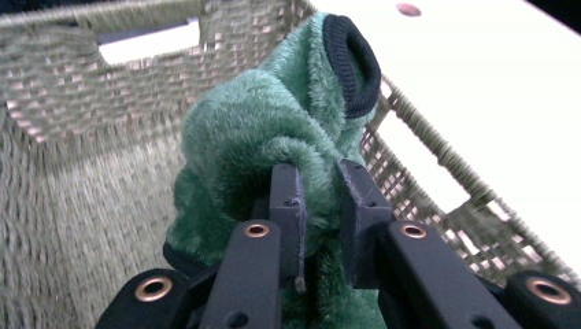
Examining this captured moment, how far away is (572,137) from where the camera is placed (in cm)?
37.7

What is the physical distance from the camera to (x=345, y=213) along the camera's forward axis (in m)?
0.086

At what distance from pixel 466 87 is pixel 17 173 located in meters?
0.492

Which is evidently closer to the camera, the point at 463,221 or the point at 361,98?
the point at 361,98

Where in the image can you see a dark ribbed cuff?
(352, 65)

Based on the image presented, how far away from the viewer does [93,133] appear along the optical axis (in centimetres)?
28.2

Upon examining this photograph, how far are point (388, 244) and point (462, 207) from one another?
0.148 metres

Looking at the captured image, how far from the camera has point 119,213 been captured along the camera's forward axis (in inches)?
9.78

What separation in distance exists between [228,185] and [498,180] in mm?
334

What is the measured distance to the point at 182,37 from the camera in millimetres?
378

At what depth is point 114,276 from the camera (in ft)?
0.733

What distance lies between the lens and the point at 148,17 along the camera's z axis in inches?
8.95

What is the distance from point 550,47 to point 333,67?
0.567 metres

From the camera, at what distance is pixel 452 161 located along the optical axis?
0.182 meters

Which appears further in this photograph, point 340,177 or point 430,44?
point 430,44

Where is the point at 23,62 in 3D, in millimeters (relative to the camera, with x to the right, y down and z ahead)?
(-190, -73, 211)

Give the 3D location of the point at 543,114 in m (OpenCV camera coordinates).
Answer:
(0.340, -0.066, 0.394)

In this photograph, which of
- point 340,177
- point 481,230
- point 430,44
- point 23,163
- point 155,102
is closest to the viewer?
point 340,177
